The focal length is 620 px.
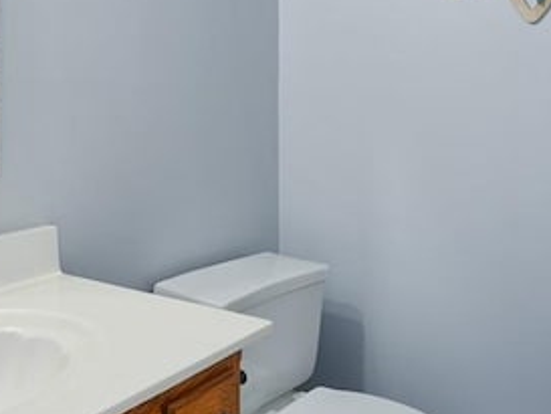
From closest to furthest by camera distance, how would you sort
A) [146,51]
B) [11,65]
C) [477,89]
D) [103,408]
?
1. [103,408]
2. [11,65]
3. [146,51]
4. [477,89]

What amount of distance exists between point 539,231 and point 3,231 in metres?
1.42

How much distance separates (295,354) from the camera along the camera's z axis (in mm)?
1824

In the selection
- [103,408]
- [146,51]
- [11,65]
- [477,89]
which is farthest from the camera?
[477,89]

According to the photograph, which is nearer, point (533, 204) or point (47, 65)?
point (47, 65)

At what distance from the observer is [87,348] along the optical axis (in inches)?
38.0

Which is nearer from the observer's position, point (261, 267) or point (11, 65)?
point (11, 65)

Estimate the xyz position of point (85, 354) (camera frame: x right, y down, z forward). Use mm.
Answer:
(-289, 221, 942)

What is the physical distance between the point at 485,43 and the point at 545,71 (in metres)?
0.18

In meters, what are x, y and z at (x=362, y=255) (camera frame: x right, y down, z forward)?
(0.27, 0.15, 2.11)

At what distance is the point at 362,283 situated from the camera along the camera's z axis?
2122 millimetres

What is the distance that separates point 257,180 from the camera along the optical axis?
82.6 inches

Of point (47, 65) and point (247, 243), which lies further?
point (247, 243)

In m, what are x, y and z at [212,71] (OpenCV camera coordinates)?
(-0.19, -0.41, 1.84)

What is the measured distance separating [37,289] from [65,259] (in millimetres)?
181

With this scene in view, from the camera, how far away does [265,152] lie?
6.99 ft

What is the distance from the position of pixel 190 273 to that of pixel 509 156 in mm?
957

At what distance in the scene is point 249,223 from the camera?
2.07 metres

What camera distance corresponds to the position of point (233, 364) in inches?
43.1

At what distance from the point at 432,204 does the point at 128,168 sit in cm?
95

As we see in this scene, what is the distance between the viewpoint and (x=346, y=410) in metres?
1.68

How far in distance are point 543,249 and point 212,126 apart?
983 mm

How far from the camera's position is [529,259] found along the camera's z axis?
73.5 inches
